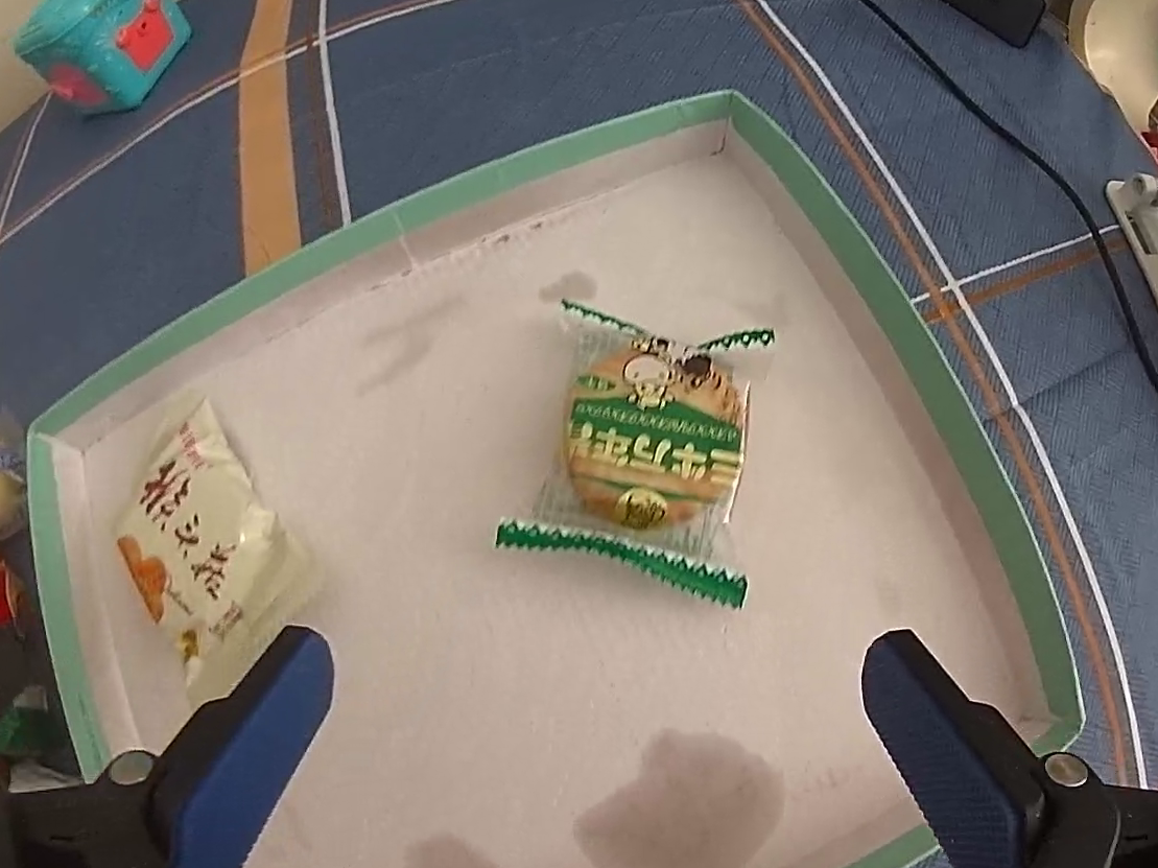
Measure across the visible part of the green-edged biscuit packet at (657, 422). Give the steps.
Real span ≈ 6.0 cm
Endpoints: (622, 560), (679, 342)
Span in the image = √((679 − 622)² + (560 − 342)²) = 225 px
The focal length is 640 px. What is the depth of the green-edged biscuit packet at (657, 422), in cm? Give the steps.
Distance = focal length × real span / span in the image = 640 × 6.0 / 225 = 17.1 cm
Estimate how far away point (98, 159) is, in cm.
24.9
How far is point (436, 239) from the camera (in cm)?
20.2
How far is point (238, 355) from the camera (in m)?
0.202
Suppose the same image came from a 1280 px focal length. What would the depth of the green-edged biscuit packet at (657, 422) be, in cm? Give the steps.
Distance = focal length × real span / span in the image = 1280 × 6.0 / 225 = 34.1 cm
